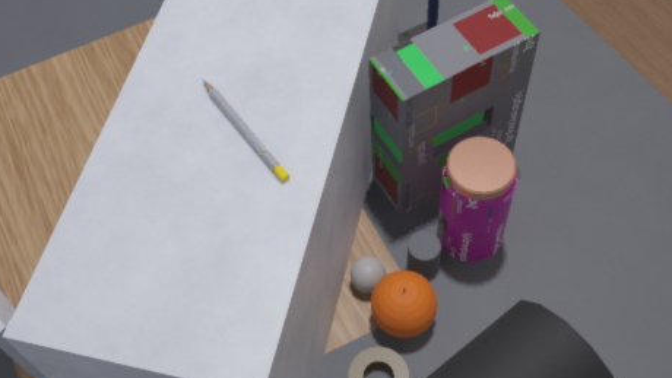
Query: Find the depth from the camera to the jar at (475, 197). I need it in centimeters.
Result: 80.8
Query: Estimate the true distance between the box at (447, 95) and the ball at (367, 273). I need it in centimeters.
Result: 21.3
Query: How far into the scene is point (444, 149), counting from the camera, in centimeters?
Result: 89.3
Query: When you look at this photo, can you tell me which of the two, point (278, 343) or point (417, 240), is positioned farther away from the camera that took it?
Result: point (417, 240)
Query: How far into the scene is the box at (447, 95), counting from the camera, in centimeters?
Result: 80.9
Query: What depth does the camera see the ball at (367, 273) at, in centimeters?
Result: 88.4
